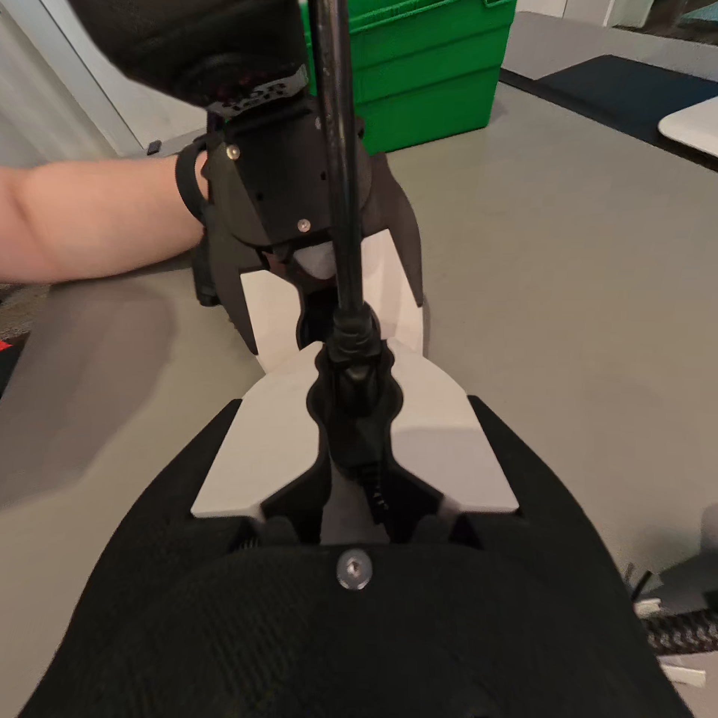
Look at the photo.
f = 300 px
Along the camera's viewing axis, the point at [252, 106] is 0.123 m out.
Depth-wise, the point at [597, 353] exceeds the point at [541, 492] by 0.102 m.
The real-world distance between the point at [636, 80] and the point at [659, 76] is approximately 0.021 m.
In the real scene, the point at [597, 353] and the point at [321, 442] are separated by 0.171 m, point to point.
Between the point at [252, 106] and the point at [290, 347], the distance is 0.102 m.
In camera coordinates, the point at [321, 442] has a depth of 0.079 m.
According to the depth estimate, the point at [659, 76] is 0.316 m from the camera.
